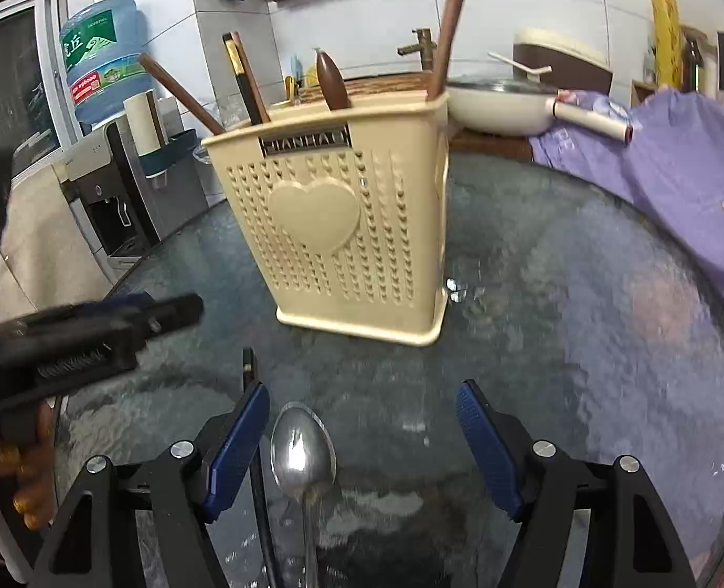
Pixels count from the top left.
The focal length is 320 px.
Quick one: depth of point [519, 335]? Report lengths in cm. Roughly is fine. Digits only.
21
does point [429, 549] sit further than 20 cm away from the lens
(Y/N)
N.
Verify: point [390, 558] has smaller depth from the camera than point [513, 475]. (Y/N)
N.
